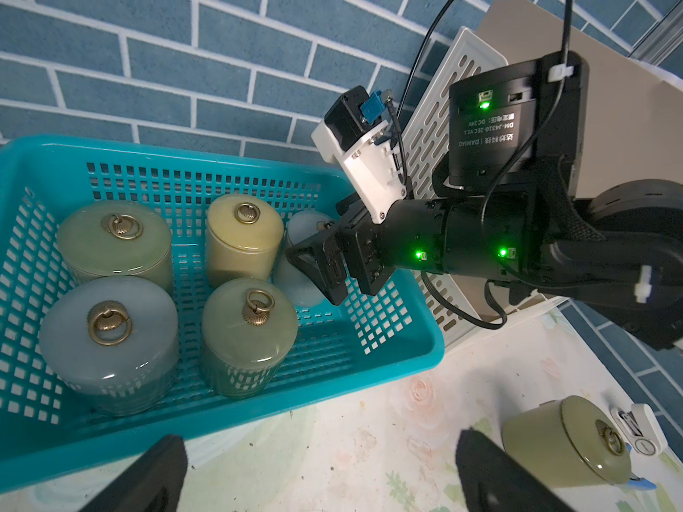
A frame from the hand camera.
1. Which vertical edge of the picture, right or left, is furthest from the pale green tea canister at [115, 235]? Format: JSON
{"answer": "right"}
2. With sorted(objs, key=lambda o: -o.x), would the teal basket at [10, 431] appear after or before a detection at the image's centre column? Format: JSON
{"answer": "after"}
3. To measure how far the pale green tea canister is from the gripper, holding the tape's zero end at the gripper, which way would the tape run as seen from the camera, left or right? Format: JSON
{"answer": "left"}
